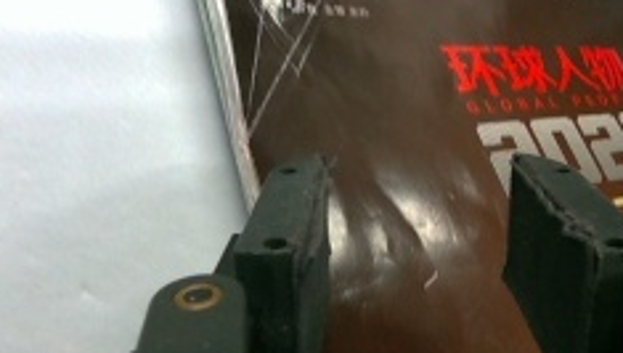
**Tell me how far into the scene the point at x=102, y=303 sits, measured from the camera.**
around 0.111 meters

**For this image, determine the depth of the point at x=22, y=176.**
around 0.118 meters

**the depth at the point at x=200, y=80?**
around 0.142 meters

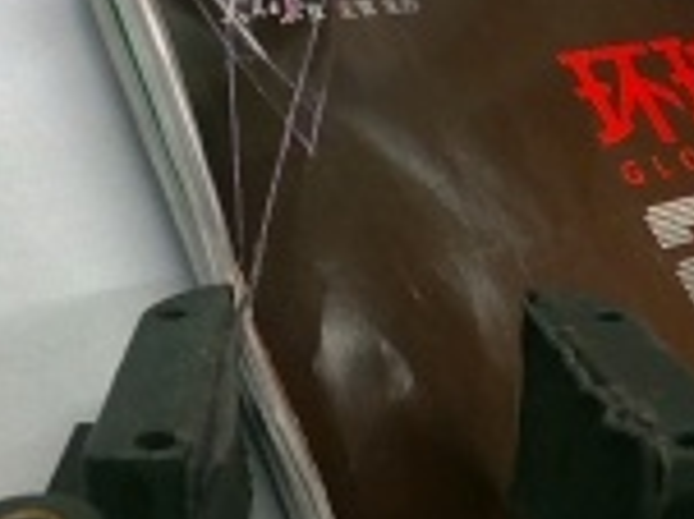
**Tell me how far into the scene the point at x=517, y=121 sits, measured from the camera.**
around 0.134 meters

**For this image, determine the depth of the point at x=461, y=305.**
around 0.110 meters

**the depth at the point at x=379, y=149?**
around 0.117 meters

